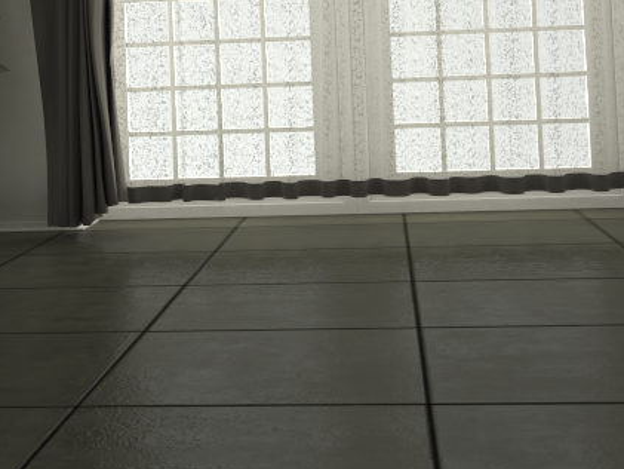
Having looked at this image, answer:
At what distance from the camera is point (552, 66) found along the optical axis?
4453 millimetres

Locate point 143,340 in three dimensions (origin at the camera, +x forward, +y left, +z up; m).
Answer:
(2.79, 0.35, -0.22)

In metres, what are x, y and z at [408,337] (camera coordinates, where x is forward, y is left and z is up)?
(2.75, -0.19, -0.20)

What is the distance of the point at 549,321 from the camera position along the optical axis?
2878 mm

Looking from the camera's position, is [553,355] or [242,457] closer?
[242,457]

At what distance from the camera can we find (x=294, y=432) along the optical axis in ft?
6.84

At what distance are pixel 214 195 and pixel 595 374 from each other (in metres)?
2.37

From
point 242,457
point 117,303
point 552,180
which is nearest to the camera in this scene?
point 242,457

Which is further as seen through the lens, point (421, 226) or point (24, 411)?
point (421, 226)

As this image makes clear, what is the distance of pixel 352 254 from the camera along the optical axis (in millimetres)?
3916

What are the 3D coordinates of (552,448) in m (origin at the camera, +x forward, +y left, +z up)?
(1.98, -0.34, -0.30)

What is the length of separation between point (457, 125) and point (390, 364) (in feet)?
7.13

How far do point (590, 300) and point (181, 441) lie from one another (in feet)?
4.42

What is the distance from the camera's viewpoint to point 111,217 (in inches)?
195

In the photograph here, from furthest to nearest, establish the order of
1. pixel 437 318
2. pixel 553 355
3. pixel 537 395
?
pixel 437 318 > pixel 553 355 > pixel 537 395

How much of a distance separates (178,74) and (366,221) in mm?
842

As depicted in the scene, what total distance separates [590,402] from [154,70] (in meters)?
2.69

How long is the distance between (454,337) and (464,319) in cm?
18

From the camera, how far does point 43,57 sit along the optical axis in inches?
177

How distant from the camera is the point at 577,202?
4.86 m

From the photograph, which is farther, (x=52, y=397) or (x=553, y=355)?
(x=553, y=355)

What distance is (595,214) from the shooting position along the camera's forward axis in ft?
15.4

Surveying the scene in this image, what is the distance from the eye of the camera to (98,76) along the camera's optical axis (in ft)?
14.2
